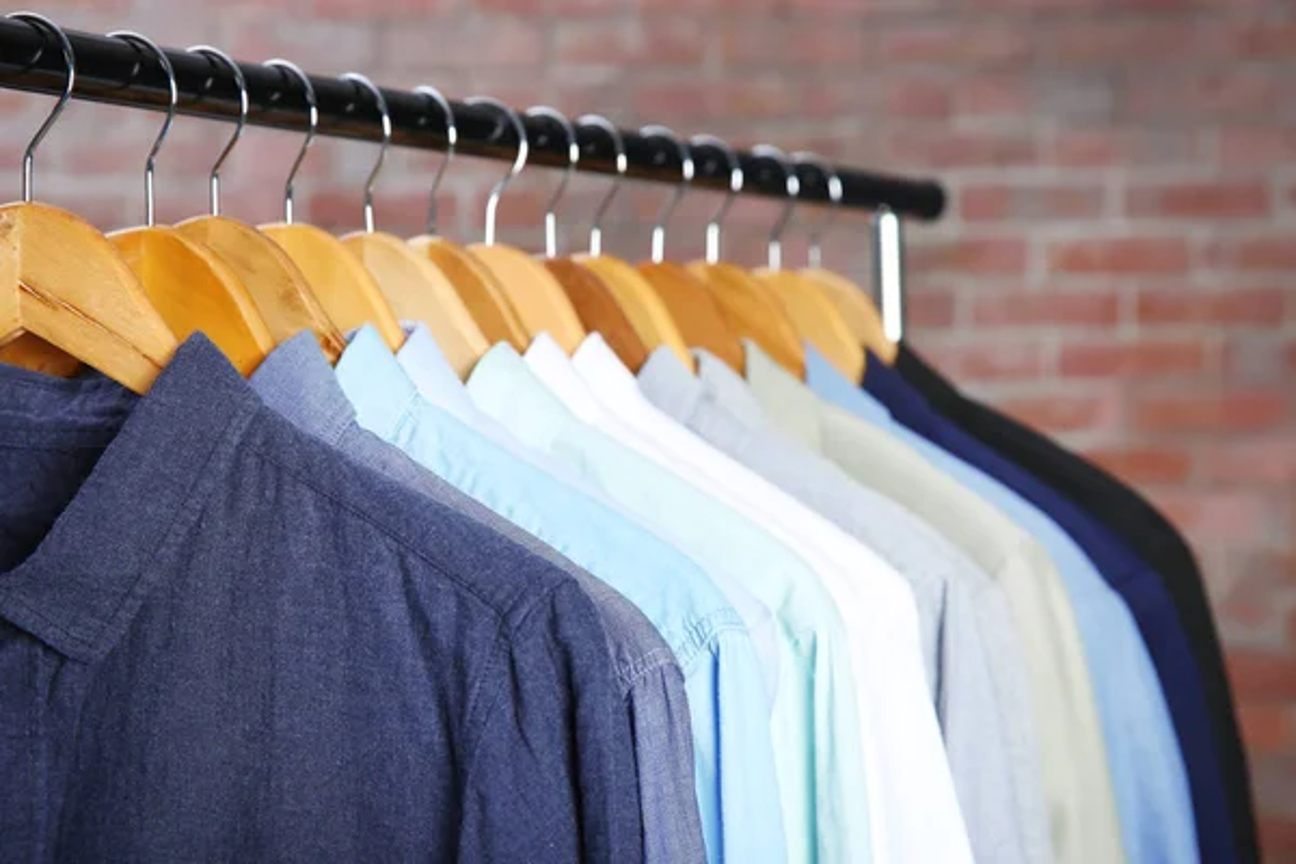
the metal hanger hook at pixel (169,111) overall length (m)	0.08
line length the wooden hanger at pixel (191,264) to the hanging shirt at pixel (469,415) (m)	0.14
